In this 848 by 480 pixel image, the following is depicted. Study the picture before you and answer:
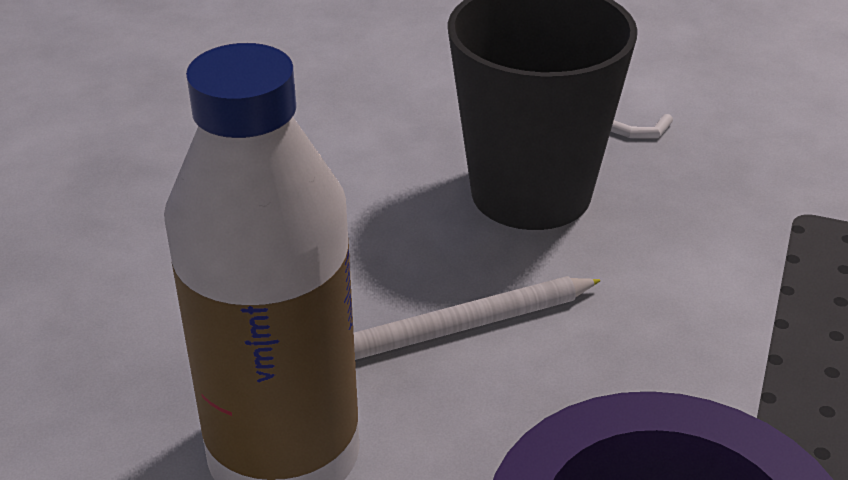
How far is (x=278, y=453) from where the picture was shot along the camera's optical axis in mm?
404

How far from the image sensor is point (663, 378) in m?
0.469

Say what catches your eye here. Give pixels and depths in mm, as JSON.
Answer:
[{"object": "pen", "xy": [468, 315], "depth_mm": 484}, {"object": "cup", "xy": [538, 115], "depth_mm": 491}]

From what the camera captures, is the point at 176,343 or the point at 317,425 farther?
the point at 176,343

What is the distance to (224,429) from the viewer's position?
40.2 cm

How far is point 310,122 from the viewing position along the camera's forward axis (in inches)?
23.92

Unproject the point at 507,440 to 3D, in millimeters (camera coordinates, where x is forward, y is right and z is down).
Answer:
(445, 31, 73)

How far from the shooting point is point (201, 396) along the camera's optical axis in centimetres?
40.2

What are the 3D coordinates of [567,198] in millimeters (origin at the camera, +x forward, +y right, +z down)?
(530, 63, -18)

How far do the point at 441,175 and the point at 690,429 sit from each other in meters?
0.222

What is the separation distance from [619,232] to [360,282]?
0.118 meters

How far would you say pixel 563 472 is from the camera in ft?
1.234

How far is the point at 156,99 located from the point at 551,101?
23.5 centimetres

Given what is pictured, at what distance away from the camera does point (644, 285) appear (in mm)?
511

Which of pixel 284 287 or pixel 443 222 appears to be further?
pixel 443 222

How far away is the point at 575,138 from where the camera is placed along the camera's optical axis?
1.653ft

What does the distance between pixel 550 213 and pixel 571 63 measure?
0.232 feet

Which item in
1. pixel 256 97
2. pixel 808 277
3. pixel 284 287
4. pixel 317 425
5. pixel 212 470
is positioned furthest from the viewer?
pixel 808 277
